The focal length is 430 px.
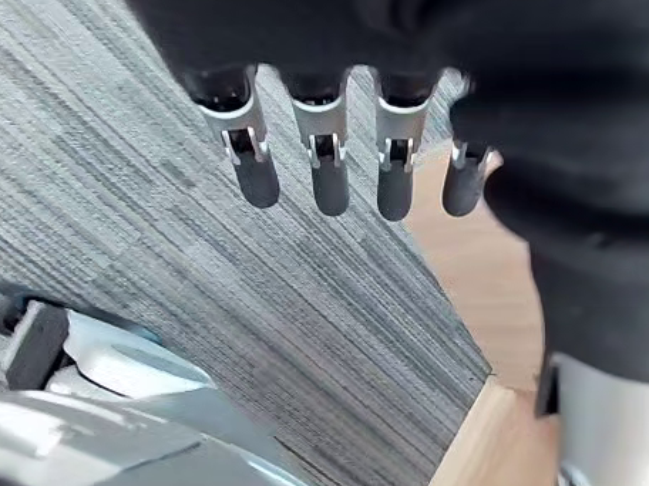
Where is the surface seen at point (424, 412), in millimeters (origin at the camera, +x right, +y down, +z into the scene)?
(171, 291, 697)

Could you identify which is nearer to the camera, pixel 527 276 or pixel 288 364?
pixel 527 276

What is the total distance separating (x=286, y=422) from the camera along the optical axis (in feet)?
1.985

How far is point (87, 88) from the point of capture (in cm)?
58.3

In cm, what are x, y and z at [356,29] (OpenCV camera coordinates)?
(0.4, -2.6, 5.7)

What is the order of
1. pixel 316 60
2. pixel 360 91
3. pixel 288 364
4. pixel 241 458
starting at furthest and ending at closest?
pixel 360 91 → pixel 288 364 → pixel 241 458 → pixel 316 60

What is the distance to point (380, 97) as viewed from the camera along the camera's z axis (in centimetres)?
13.8

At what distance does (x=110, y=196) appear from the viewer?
57.1cm

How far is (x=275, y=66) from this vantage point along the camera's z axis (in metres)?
0.069

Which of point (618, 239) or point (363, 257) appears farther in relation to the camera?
point (363, 257)

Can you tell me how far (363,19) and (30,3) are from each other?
0.670 metres

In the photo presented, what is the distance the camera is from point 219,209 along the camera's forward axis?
0.620 m

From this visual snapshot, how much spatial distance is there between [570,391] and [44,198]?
0.606m

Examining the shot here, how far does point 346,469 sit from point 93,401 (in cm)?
56.7

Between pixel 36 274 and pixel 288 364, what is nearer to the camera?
pixel 36 274

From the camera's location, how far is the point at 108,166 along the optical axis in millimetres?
577

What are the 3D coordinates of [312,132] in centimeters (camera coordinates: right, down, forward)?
(-0.3, -3.6, 14.8)

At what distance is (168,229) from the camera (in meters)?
0.591

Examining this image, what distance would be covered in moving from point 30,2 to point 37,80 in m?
0.094

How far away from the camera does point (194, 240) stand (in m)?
0.600

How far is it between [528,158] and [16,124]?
631 mm

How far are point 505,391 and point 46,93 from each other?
2.566ft

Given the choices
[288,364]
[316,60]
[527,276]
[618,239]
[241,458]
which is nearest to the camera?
[618,239]
